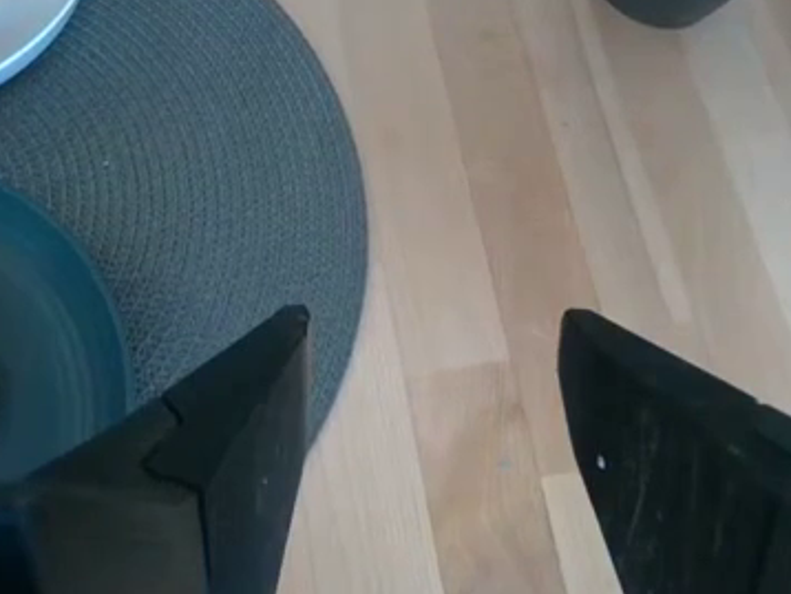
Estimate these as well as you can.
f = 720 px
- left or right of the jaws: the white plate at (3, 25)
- Left
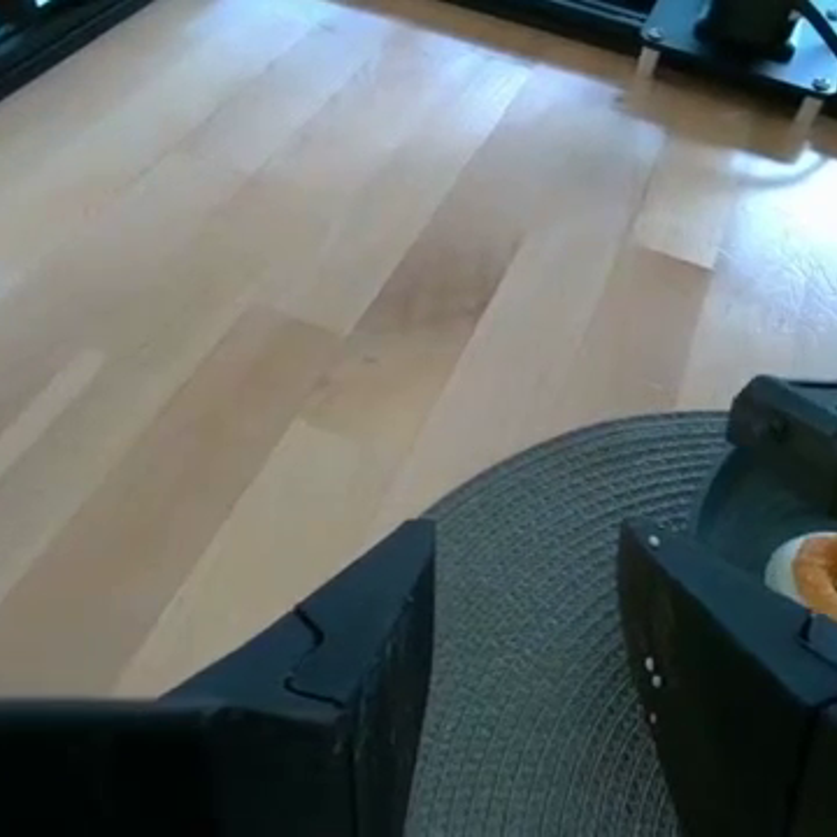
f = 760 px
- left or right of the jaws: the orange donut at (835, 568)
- Right
